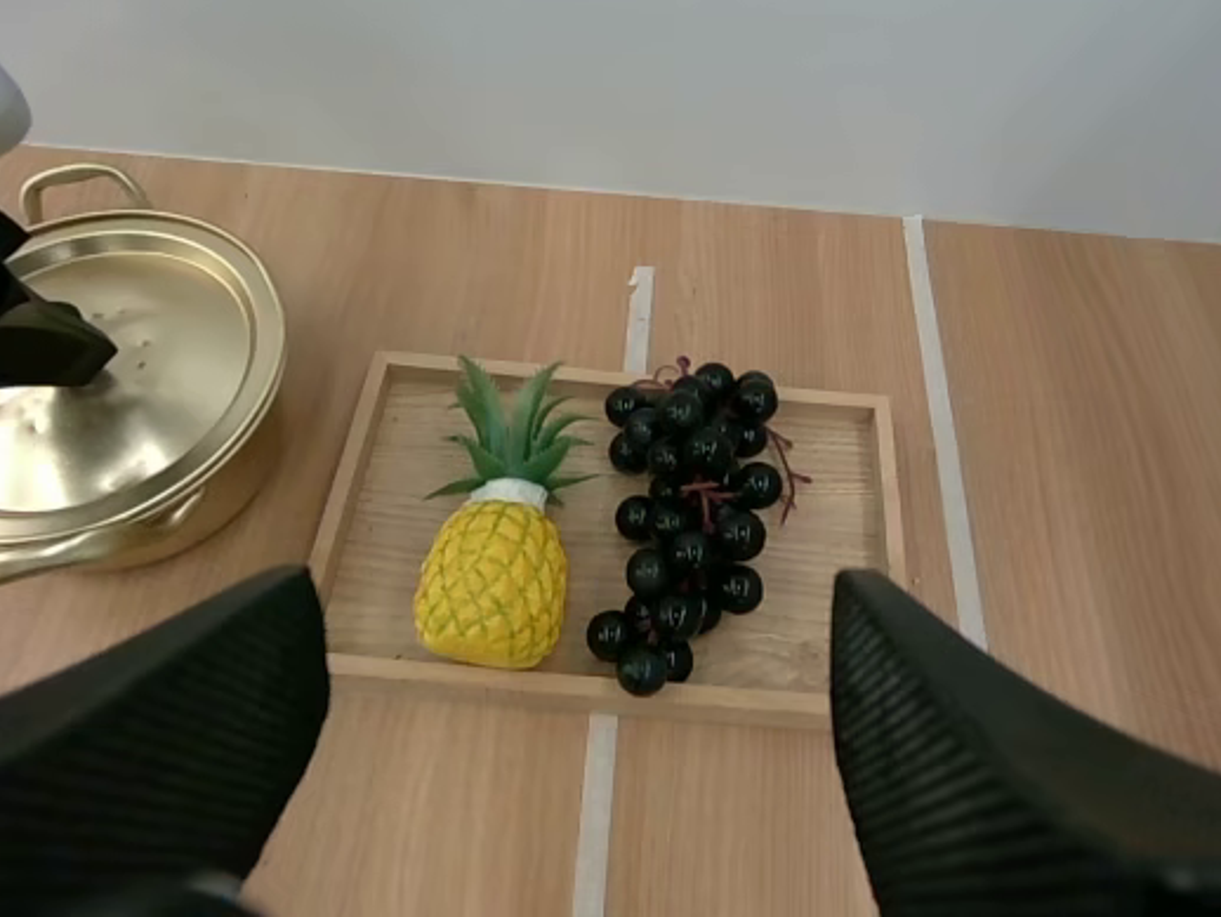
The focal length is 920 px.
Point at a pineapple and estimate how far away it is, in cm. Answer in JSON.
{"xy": [489, 604], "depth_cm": 34.6}
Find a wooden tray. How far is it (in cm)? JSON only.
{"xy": [760, 668], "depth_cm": 39.4}
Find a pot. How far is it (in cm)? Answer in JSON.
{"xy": [116, 470], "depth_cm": 36.1}
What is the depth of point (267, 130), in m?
0.54
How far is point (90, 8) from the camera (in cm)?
47.5
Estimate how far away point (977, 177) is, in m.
0.54
